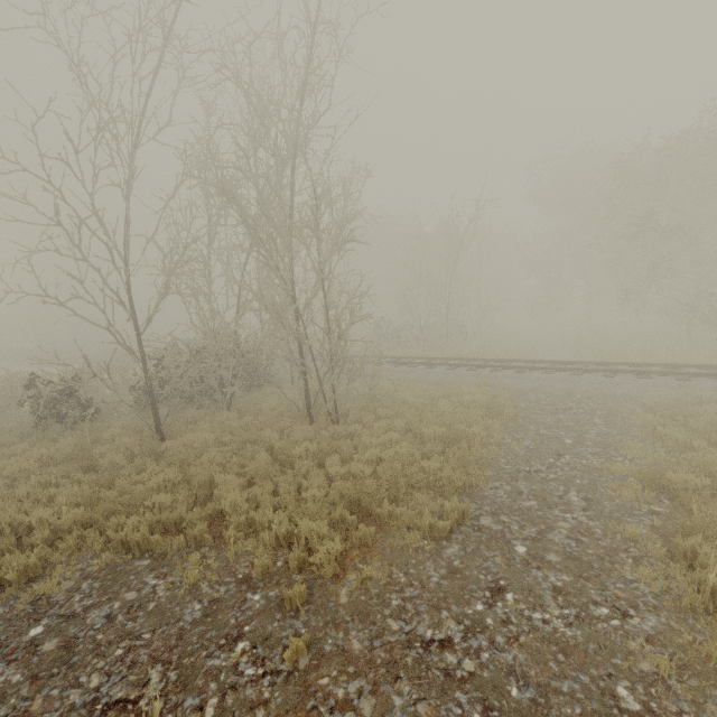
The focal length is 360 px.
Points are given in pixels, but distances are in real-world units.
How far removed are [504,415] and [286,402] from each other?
26.2 feet

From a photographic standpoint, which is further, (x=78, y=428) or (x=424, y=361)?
(x=424, y=361)

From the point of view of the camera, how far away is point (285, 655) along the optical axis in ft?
13.4

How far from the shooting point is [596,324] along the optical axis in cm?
3341

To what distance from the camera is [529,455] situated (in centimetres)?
895

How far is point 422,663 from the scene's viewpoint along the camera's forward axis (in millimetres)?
4043

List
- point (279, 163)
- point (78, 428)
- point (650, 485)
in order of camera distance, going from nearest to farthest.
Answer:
point (650, 485)
point (279, 163)
point (78, 428)

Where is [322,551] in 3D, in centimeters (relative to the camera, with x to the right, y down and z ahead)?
(-54, 287, 532)

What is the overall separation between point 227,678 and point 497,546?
4184mm

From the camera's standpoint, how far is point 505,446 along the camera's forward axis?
31.4 ft

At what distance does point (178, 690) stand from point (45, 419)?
45.1ft

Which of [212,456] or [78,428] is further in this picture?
[78,428]

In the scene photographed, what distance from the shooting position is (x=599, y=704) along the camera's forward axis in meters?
3.52

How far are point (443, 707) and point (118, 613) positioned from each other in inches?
178

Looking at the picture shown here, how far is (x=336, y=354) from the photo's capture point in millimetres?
11211

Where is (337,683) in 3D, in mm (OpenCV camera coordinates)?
(-226, 3543, 3902)

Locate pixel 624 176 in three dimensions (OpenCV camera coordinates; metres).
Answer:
(15.20, -10.40, 20.48)

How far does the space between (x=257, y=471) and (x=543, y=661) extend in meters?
6.31

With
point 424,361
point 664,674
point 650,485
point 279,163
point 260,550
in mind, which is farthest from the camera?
point 424,361

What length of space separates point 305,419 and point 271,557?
20.2 ft

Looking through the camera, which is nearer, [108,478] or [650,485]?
[650,485]
